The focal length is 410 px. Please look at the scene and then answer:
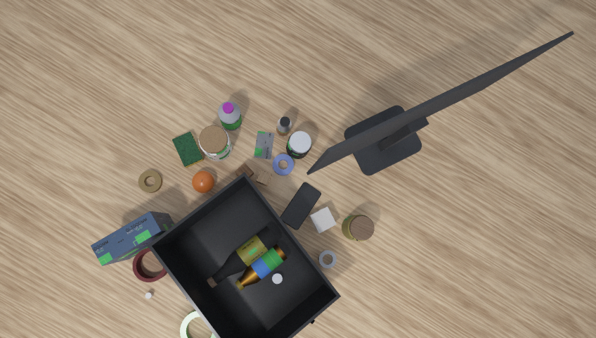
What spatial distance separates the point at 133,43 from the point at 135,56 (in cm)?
4.5

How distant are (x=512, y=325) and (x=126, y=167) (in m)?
1.293

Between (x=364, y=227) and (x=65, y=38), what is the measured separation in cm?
109.0

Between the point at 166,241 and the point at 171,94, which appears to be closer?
the point at 166,241

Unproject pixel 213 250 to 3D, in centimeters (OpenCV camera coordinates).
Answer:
(-25.5, 24.4, 123.5)

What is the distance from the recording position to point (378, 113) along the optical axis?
1.335 meters

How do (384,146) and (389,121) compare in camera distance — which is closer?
(389,121)

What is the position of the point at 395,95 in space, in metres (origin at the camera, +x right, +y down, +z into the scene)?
(0.322, -0.243, 1.359)

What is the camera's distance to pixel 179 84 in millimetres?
1298

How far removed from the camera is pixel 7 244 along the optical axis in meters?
1.188

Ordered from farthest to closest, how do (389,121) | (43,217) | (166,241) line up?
(43,217), (166,241), (389,121)

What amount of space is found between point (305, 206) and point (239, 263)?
0.865 ft

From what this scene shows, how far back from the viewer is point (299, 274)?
1.249m

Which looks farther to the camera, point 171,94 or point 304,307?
point 171,94

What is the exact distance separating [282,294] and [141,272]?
41.6 centimetres

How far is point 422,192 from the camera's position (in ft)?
4.338

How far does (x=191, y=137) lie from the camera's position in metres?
1.247

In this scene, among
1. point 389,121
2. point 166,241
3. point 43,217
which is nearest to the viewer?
point 389,121

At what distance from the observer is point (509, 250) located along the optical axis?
132.2 cm

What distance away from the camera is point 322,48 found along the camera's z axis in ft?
4.456

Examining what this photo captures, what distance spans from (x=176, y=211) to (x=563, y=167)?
1.275m

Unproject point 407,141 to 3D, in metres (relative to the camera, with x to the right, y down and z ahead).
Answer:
(0.354, -0.090, 1.331)

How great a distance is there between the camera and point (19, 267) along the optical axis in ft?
3.878
